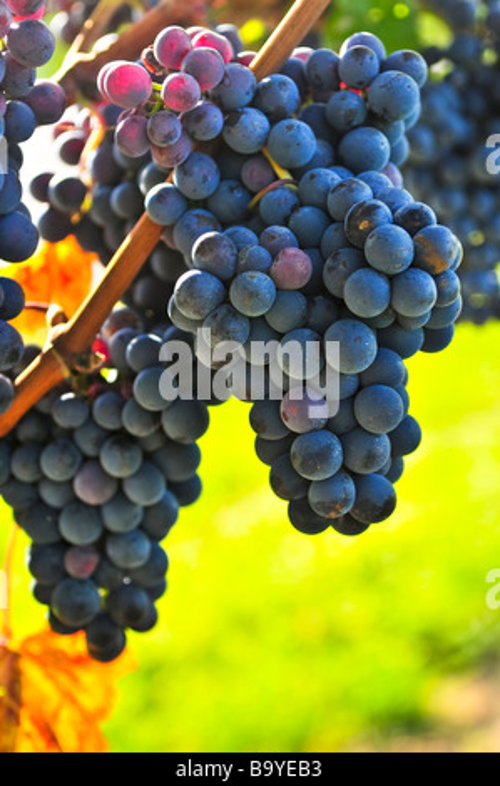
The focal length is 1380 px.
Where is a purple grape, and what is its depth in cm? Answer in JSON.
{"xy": [126, 84], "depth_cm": 40.7}
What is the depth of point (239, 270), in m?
0.41
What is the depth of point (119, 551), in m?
0.50
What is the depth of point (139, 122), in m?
0.42
